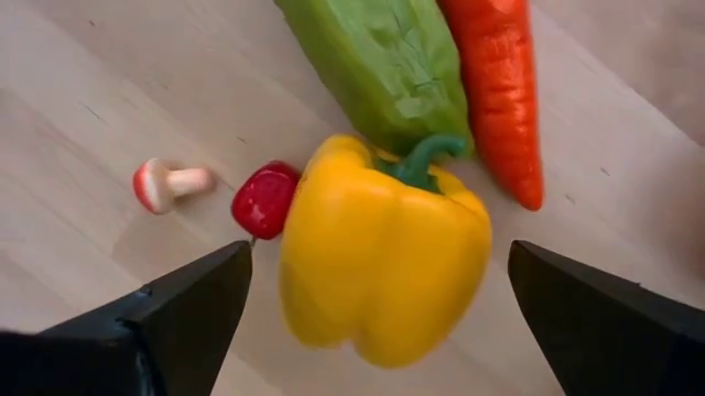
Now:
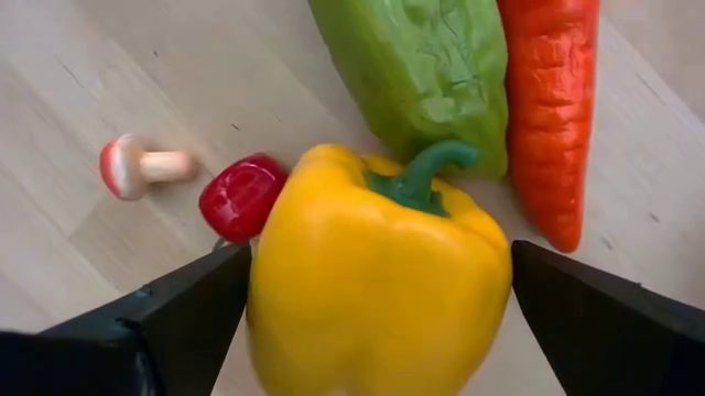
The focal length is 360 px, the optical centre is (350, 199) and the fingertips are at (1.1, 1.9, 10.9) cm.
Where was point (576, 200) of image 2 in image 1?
[534, 167]
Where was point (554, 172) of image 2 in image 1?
[512, 144]
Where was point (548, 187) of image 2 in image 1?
[509, 157]
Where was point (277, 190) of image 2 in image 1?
[293, 188]
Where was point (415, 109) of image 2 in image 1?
[390, 109]
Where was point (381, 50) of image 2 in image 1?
[357, 66]
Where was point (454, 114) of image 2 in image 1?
[421, 110]
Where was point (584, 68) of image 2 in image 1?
[522, 58]
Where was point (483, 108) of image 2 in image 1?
[444, 103]
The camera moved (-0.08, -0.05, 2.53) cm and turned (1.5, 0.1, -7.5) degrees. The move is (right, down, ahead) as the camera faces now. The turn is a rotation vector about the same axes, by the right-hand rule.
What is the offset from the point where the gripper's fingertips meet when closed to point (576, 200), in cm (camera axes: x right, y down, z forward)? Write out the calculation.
In image 1: (534, 167)
Lens distortion: small
With the camera's turn undone = (534, 167) rotated by (-1.5, -0.1, 7.5) degrees = (535, 201)
Shift in x = 535 - 576 = -41 px
Pixels from centre = 535 - 350 = 185 px
Depth = (focal length × move right - pixels from centre × move ahead) / shift = (360 × (-0.08) - 185 × 2.53) / (-41) = (-28.8 - 468.05) / (-41) = -496.85 / (-41) = 12.1 cm
Right of the camera = (x - centre x) × depth / focal length = (576 - 350) × 12.1 / 360 = 7.6 cm
Down from the camera = (y - centre y) × depth / focal length = (200 - 199) × 12.1 / 360 = 0.0 cm
From the fingertips = (right, down, depth) - fingertips = (7.6, 0.0, 12.1) - (1.1, 1.9, 10.9) = (6.5, -1.9, 1.2) cm
Between the fingers? no
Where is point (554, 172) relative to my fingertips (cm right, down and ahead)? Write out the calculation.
In image 1: (512, 144)
Lens distortion: small
With the camera's turn undone = (512, 144) rotated by (-1.5, -0.1, 7.5) degrees = (516, 175)
Shift in x = 516 - 554 = -38 px
Pixels from centre = 516 - 350 = 166 px
Depth = (focal length × move right - pixels from centre × move ahead) / shift = (360 × (-0.08) - 166 × 2.53) / (-38) = (-28.8 - 419.98) / (-38) = -448.78 / (-38) = 11.8 cm
Right of the camera = (x - centre x) × depth / focal length = (554 - 350) × 11.8 / 360 = 6.7 cm
Down from the camera = (y - centre y) × depth / focal length = (172 - 199) × 11.8 / 360 = -0.9 cm
From the fingertips = (right, down, depth) - fingertips = (6.7, -0.9, 11.8) - (1.1, 1.9, 10.9) = (5.6, -2.8, 0.9) cm
Between the fingers? no
